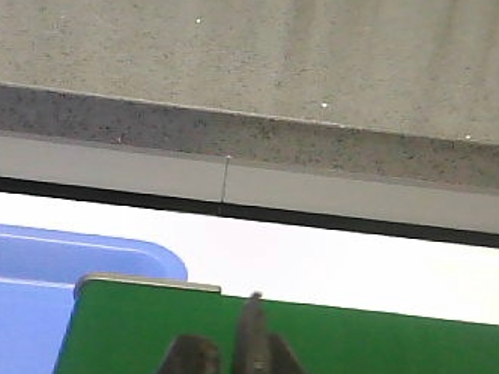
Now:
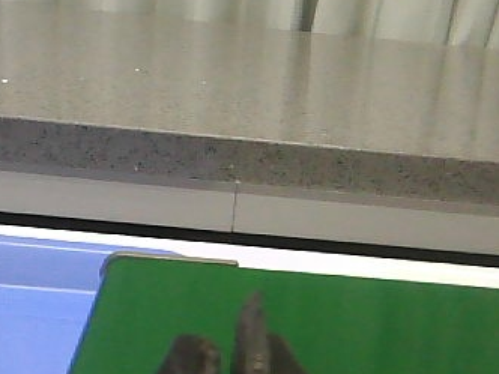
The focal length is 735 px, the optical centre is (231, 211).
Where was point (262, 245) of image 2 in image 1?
[254, 218]
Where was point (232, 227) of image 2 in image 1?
[222, 198]
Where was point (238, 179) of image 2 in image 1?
[229, 154]
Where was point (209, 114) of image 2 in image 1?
[201, 74]
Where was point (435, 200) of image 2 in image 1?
[439, 181]
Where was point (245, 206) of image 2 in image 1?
[236, 180]
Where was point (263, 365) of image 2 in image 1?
on the gripper
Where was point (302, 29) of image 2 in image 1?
out of view
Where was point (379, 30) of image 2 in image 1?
out of view
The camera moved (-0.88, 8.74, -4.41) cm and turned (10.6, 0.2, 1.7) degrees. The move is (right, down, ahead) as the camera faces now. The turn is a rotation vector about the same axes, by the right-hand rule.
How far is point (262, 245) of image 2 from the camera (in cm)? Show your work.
Match in image 1: (254, 218)
Lens distortion: small
With the camera's turn undone = (254, 218) rotated by (-10.6, -0.2, -1.7) degrees = (254, 355)
Parallax in y = 355 - 245 = 110 px
Pixels from centre = 355 - 211 = 144 px
Depth = (focal length * move down - pixels from centre * move ahead) / parallax = (735 * 8.74 - 144 * (-4.41)) / 110 = (6423.9 - (-635.04)) / 110 = 7058.94 / 110 = 64.2 cm
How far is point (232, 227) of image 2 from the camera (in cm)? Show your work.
Match in image 1: (222, 198)
Lens distortion: small
With the camera's turn undone = (222, 198) rotated by (-10.6, -0.2, -1.7) degrees = (221, 335)
Parallax in y = 335 - 227 = 108 px
Pixels from centre = 335 - 211 = 124 px
Depth = (focal length * move down - pixels from centre * move ahead) / parallax = (735 * 8.74 - 124 * (-4.41)) / 108 = (6423.9 - (-546.84)) / 108 = 6970.74 / 108 = 64.5 cm
